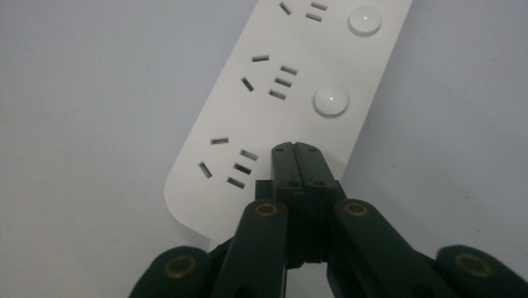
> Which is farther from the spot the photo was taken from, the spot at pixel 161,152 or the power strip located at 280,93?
Probably the spot at pixel 161,152.
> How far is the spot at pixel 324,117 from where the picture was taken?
The camera is 0.115 m from the spot at pixel 324,117.
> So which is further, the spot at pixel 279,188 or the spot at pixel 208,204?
The more distant is the spot at pixel 208,204.
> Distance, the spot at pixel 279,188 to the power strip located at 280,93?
0.057 m or so.
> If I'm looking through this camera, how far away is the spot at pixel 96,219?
0.145 m, roughly.
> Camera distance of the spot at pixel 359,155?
0.141 m or so.
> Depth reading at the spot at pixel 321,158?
I'd say 0.086 m.
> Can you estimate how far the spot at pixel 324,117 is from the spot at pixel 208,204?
~0.060 m
